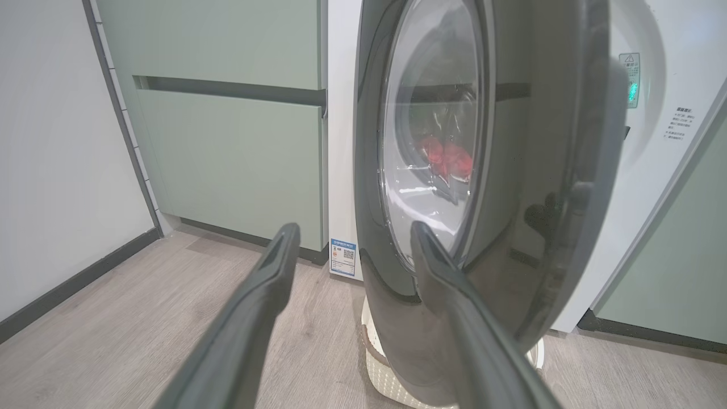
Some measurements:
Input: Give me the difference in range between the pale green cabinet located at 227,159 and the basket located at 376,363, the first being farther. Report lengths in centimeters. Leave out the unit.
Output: 24.3
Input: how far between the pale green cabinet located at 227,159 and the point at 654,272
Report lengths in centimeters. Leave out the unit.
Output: 99.5
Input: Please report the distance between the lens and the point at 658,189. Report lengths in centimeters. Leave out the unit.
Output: 45.5
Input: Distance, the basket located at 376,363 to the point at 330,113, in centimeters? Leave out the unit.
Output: 48.3
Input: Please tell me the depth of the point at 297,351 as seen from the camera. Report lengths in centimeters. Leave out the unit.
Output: 62.0
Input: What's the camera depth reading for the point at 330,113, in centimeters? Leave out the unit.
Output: 57.3
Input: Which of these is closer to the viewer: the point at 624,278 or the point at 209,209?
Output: point at 624,278
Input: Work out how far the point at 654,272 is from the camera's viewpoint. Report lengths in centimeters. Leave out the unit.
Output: 53.8
